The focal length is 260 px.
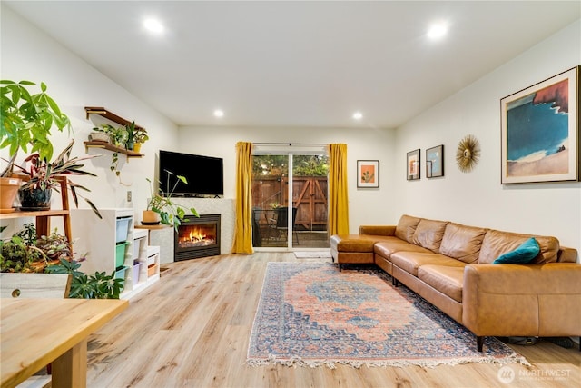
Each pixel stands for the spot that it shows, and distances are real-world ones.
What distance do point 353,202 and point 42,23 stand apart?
5128mm

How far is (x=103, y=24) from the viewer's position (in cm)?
229

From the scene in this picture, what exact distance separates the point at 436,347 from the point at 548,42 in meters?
2.86

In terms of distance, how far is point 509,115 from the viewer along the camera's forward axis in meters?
2.77

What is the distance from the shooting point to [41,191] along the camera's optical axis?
193 cm

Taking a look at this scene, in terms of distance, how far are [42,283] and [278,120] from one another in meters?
4.30

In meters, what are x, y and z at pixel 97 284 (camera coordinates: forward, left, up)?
(2.15, 1.56, -0.74)

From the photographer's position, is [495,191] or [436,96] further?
[436,96]

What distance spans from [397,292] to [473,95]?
2.66m

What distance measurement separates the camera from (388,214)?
5.69 meters

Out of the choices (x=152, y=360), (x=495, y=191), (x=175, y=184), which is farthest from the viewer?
(x=175, y=184)

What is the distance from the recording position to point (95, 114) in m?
3.11

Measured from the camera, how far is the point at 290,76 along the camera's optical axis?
3.24 metres

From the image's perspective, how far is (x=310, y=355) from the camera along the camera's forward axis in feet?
6.31

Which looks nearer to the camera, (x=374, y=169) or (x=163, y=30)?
(x=163, y=30)

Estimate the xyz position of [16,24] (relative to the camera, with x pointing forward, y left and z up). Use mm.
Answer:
(2170, 2242, 1391)

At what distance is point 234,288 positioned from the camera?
3354 millimetres

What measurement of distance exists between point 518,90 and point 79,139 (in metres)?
4.65

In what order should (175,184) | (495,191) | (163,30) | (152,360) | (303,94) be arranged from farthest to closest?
(175,184)
(303,94)
(495,191)
(163,30)
(152,360)

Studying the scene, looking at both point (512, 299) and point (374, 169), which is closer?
point (512, 299)

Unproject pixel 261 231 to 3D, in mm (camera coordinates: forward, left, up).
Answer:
(5727, 618, -805)

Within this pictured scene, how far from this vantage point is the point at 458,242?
3129 mm

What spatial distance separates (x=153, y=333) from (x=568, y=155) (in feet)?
12.4
